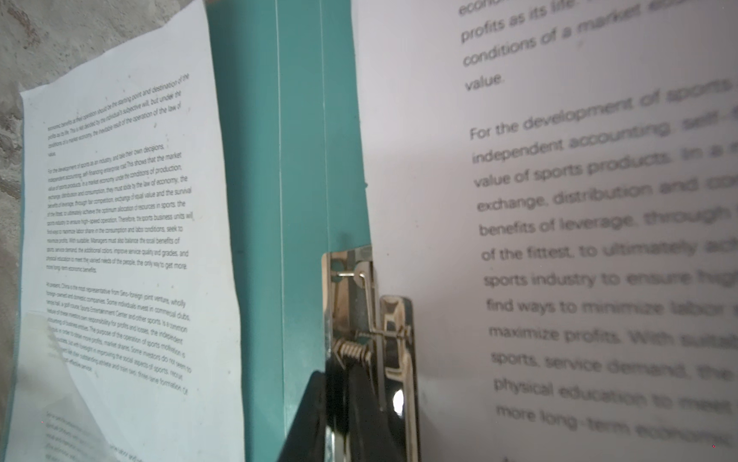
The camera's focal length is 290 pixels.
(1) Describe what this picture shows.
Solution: An open teal folder with a metal clip holds printed pages of English text, with dark gripper tips reaching in from the bottom edge.
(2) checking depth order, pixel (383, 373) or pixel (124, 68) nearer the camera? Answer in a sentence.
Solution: Pixel (383, 373) and pixel (124, 68) differ in depth, and the closer of them is pixel (383, 373).
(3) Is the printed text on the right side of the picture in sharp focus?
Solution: No, the text there looks somewhat blurry.
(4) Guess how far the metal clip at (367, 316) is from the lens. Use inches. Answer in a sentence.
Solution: The camera is separated from the metal clip at (367, 316) by 3.7 inches.
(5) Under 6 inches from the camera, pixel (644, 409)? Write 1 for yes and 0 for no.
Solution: 1
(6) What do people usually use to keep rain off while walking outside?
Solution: An umbrella
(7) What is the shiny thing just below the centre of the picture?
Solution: It is a metal clip with a spring.
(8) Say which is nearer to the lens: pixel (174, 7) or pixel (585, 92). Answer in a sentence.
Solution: Looking at pixel (174, 7) and pixel (585, 92), what sits nearer the lens is pixel (585, 92).
